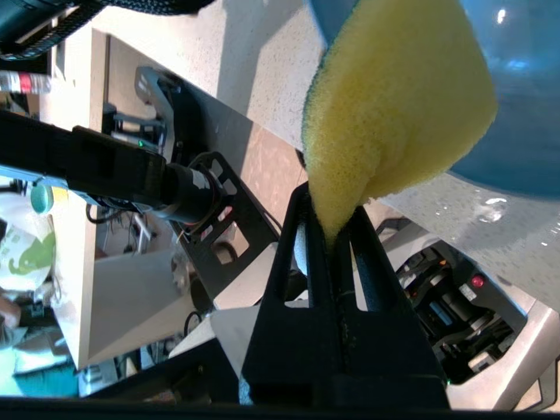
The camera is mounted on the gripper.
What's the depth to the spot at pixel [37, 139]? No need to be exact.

16 in.

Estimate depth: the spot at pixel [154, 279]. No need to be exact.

82 in.

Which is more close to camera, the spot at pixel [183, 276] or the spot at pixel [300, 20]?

The spot at pixel [300, 20].

